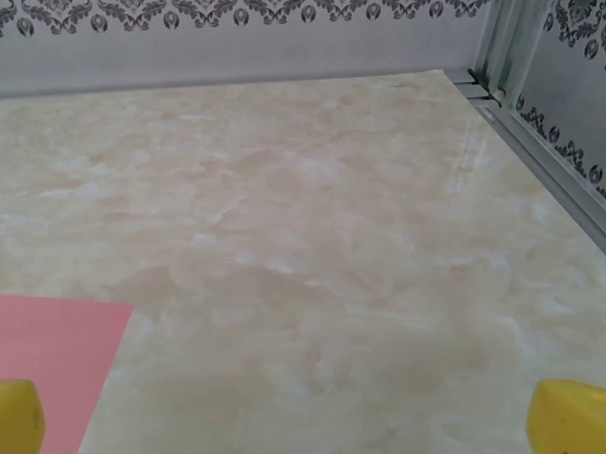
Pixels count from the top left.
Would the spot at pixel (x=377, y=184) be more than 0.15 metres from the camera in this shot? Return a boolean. True
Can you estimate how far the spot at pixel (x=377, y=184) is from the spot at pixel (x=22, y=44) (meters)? 0.349 metres.
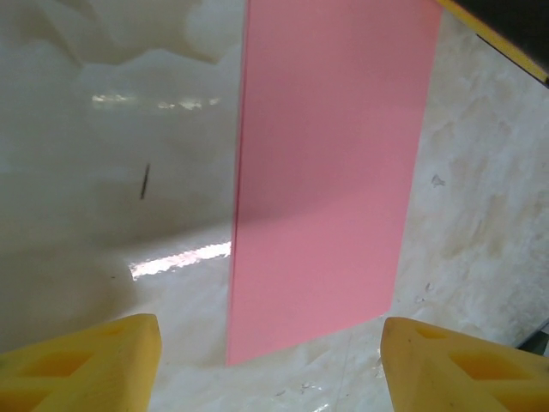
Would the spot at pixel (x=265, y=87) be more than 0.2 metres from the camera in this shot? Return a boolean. False
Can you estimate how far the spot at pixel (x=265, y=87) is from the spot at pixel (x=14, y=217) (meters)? 0.077 metres.
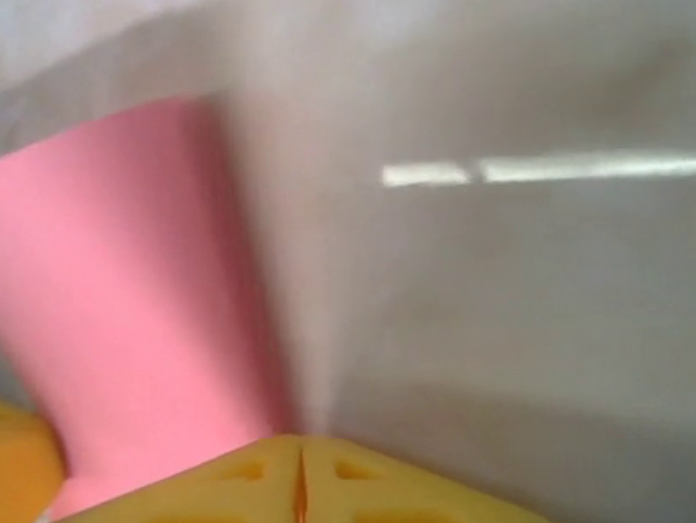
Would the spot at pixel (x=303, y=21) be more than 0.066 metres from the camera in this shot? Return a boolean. True
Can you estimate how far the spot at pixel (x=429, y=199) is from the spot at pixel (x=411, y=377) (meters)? 0.022 metres.
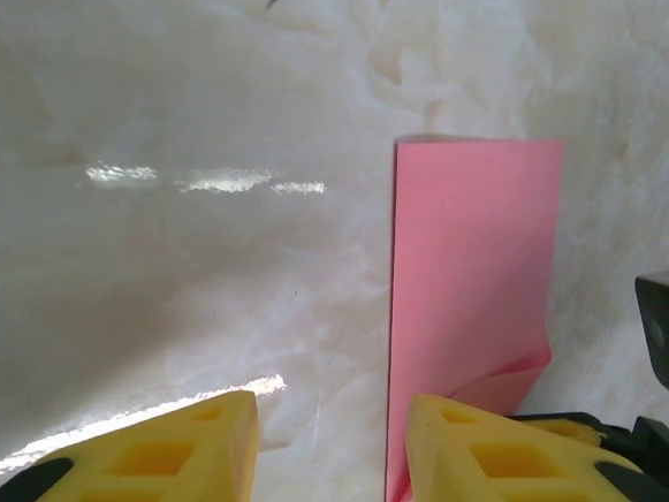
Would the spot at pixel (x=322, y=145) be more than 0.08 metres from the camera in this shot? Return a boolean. True
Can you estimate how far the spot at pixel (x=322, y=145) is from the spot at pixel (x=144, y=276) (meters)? 0.055 metres.
